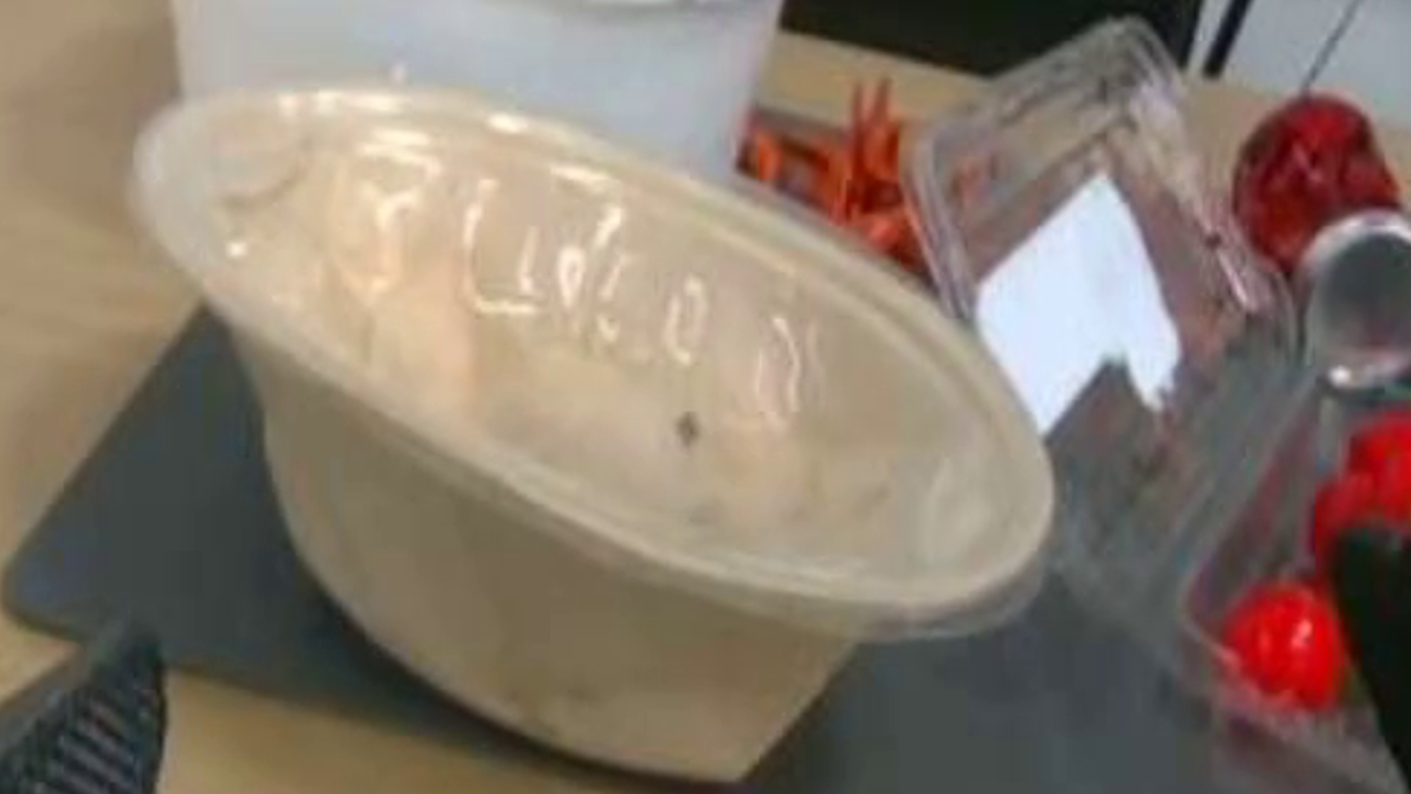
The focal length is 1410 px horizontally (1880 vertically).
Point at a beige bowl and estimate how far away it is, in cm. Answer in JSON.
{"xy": [624, 447], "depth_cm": 33.0}
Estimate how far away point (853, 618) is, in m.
0.231
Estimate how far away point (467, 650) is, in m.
0.270
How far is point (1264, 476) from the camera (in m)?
0.359
